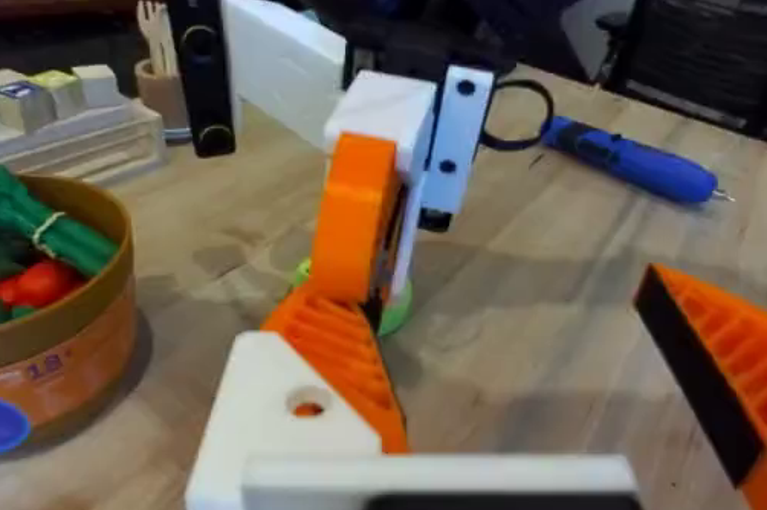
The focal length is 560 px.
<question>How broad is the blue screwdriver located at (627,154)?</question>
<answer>4.5 cm.</answer>
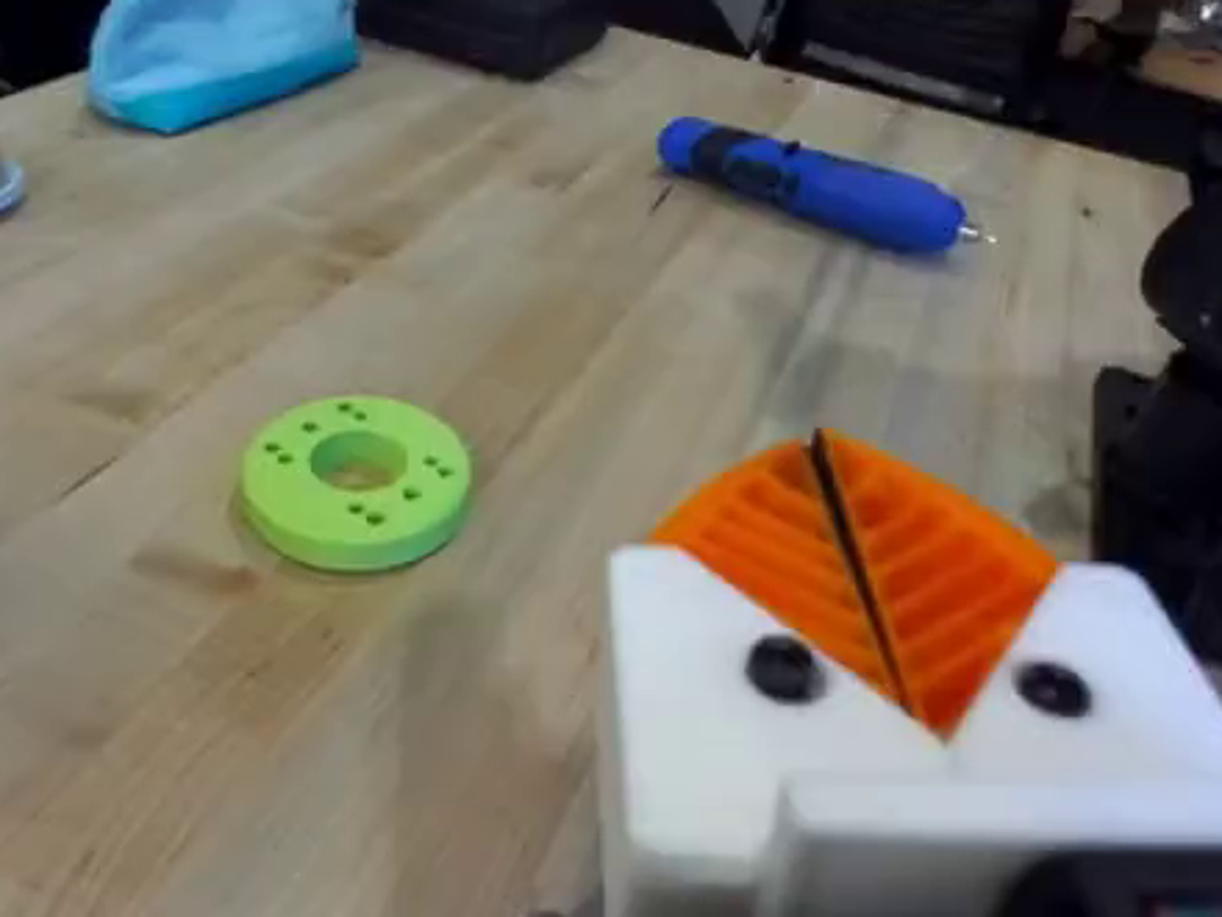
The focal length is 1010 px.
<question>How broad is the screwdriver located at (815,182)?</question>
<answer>4.3 cm.</answer>
